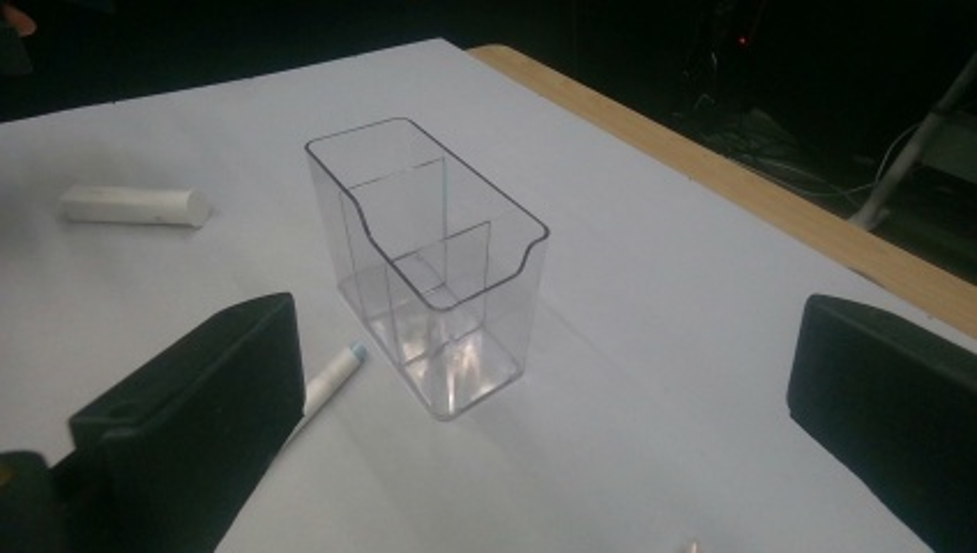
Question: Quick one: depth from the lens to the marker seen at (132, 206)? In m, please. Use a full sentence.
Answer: The distance from the camera to the marker seen at (132, 206) is 0.346 m.

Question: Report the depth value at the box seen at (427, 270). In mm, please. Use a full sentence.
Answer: The box seen at (427, 270) is at a depth of 247 mm.

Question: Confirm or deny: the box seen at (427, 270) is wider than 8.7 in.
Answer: Nope

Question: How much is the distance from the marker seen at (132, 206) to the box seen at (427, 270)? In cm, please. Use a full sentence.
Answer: The 3D distance between the marker seen at (132, 206) and the box seen at (427, 270) comes to 24.4 cm.

